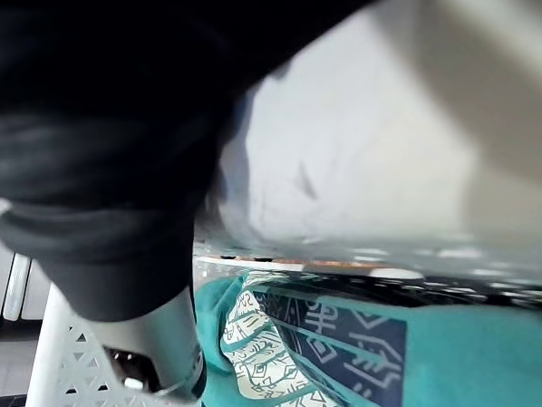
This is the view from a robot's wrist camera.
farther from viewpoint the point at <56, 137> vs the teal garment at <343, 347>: The teal garment at <343, 347>.
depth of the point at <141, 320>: 6.4 cm.
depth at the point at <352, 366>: 7.6 cm.
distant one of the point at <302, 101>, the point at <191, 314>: The point at <191, 314>.
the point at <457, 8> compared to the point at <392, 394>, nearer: The point at <457, 8>.
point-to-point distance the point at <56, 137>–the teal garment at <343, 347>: 8.4 cm.
